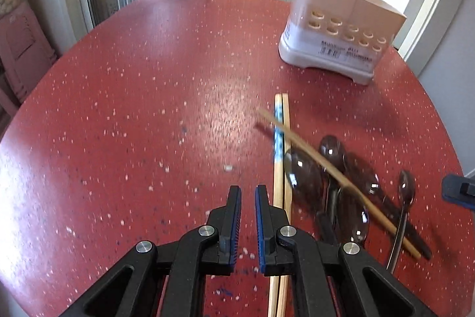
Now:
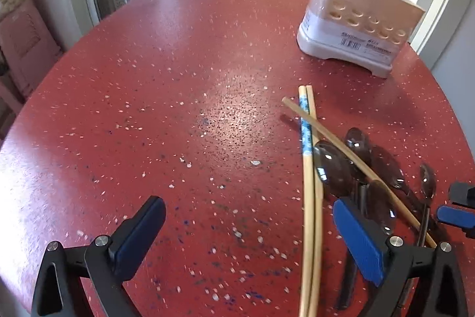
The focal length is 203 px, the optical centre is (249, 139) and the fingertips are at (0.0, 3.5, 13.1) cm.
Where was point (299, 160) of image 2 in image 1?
[270, 166]
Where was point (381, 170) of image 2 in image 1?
[355, 176]
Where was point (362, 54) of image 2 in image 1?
[342, 62]
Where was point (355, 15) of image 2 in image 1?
[334, 24]
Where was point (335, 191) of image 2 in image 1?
[305, 196]
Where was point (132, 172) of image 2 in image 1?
[116, 175]
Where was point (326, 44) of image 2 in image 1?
[306, 53]
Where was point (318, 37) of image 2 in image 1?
[297, 47]
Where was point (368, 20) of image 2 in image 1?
[348, 29]
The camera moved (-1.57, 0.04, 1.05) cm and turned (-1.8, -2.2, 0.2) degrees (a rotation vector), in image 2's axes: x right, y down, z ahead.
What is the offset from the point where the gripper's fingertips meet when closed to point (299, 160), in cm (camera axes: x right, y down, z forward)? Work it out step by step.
In image 1: (270, 166)
Lens distortion: small
Corrected for the turn = (270, 166) rotated by (1.8, 2.2, -0.2) degrees = (278, 160)
Parallax in x = 278 − 299 = -21 px
Pixels from centre = 278 − 249 = 29 px
Depth = (focal length × move right − pixels from centre × move ahead) / parallax = (203 × (-1.57) − 29 × 1.05) / (-21) = (-318.71 − 30.45) / (-21) = -349.16 / (-21) = 16.6 cm
Right of the camera = (x − centre x) × depth / focal length = (299 − 249) × 16.6 / 203 = 4.1 cm
Down from the camera = (y − centre y) × depth / focal length = (160 − 139) × 16.6 / 203 = 1.7 cm
Offset = (right, down, depth) − fingertips = (4.1, 1.7, 16.6) − (0.0, 3.5, 13.1) = (4.1, -1.8, 3.5) cm
Would the fingertips close on that exact spot? no
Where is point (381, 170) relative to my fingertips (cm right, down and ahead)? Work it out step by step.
In image 1: (355, 176)
Lens distortion: too large to triangulate
Depth ≈ 15.5 cm
Right of the camera ≈ 12.0 cm
Down from the camera ≈ 2.8 cm
Offset = (right, down, depth) − fingertips = (12.0, 2.8, 15.5) − (0.0, 3.5, 13.1) = (12.0, -0.7, 2.4) cm
Would the fingertips close on that exact spot? no
